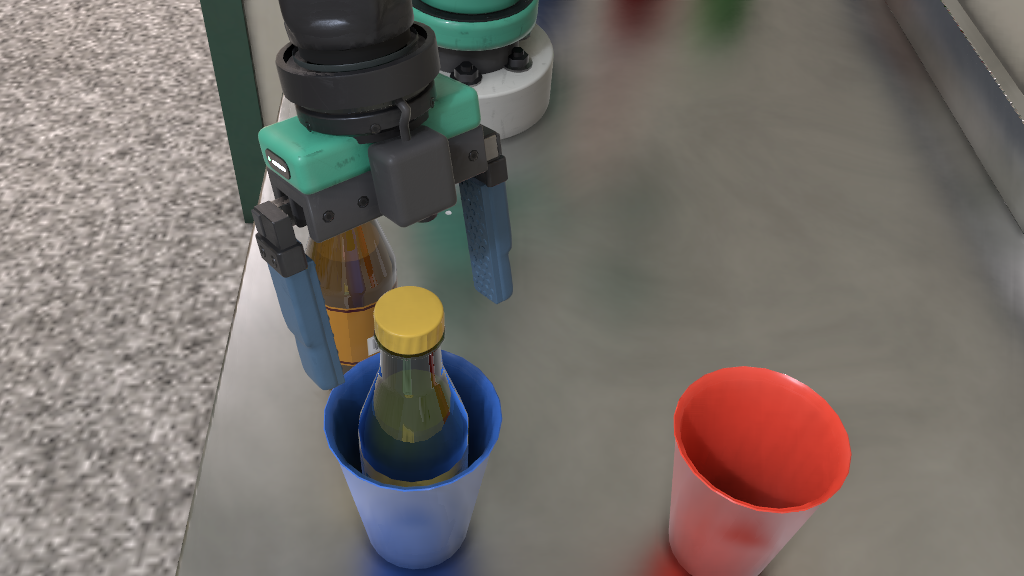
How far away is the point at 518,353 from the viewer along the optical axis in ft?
2.049

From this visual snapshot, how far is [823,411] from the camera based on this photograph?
47.9 cm

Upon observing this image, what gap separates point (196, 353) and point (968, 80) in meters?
1.362

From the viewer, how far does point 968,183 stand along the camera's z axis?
77.2cm

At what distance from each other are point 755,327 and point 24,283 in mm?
1611

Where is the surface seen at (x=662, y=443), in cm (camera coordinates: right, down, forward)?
(9.1, 9.5, 58.1)

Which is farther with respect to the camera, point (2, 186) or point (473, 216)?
point (2, 186)

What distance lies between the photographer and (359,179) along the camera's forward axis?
1.135 ft

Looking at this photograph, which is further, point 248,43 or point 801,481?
point 248,43

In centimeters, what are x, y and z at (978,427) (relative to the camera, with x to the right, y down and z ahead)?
(29.4, 8.8, 60.2)

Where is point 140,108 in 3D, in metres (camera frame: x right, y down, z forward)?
(-0.865, -0.418, 2.226)

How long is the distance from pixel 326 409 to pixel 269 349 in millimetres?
170

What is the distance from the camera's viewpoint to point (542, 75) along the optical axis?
770 millimetres

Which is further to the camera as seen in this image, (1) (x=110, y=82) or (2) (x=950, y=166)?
(1) (x=110, y=82)

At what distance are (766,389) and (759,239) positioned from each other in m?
0.240

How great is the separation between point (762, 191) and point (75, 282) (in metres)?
1.501

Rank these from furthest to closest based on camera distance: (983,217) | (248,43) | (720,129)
(248,43) > (720,129) > (983,217)

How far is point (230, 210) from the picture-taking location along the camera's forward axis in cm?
200.0

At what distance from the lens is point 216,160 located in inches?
83.08

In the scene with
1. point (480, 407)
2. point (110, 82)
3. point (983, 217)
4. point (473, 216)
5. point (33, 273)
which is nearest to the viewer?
point (473, 216)

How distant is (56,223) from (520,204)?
1.538 meters

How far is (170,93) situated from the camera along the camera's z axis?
2.273 meters

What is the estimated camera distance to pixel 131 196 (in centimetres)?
201.5
